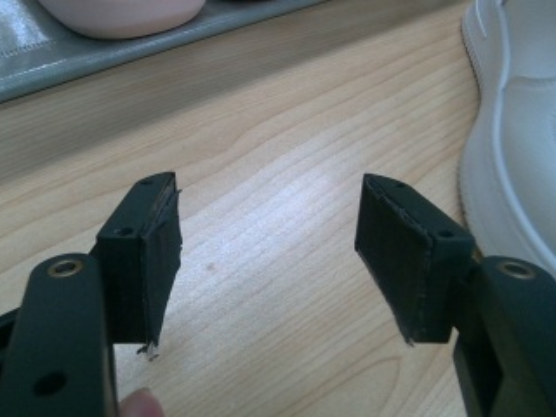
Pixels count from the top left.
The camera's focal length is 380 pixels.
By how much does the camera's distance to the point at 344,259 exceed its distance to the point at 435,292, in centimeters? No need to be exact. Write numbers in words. nine centimetres
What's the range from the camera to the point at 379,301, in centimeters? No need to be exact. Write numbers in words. seventeen centimetres
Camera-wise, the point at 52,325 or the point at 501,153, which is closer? the point at 52,325
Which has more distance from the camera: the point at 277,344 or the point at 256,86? the point at 256,86
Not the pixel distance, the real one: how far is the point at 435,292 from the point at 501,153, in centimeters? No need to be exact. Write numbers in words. fifteen centimetres
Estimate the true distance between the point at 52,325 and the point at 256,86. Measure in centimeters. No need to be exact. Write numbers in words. nineteen centimetres
